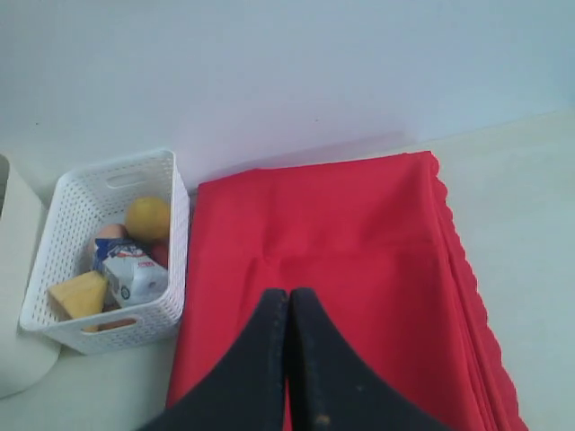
A straight line from pixel (423, 61) to the milk carton @ (131, 271) would be 387 millimeters long.
Seen from the camera, the cheese wedge @ (79, 294) lies at a depth of 446 millimeters.
The lemon @ (146, 219) lies at roughly 514 millimeters from the camera.
The z-distance from the camera to pixel (553, 73) is 542 millimeters.
Along the camera's viewing axis, the red cloth @ (341, 243) is 499 millimeters out.
Of the two, pixel (470, 397) and the milk carton @ (131, 271), the farther is the milk carton @ (131, 271).
